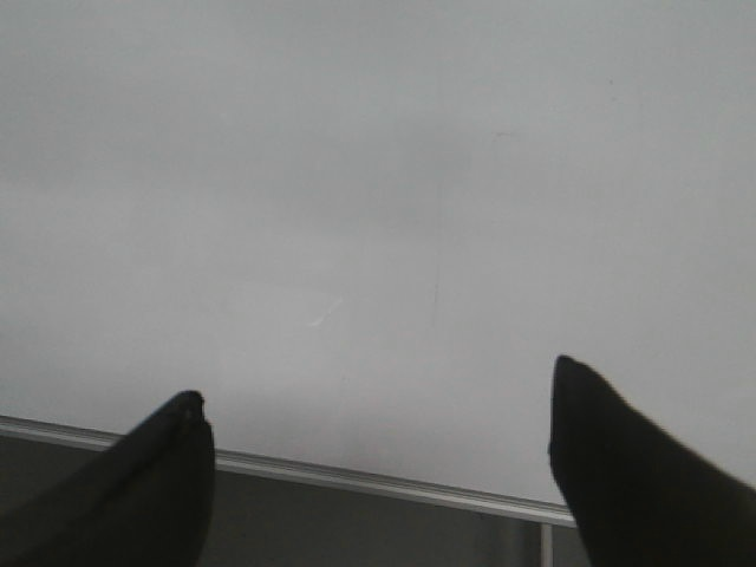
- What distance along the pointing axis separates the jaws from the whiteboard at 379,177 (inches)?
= 8.1
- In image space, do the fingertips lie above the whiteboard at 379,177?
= no
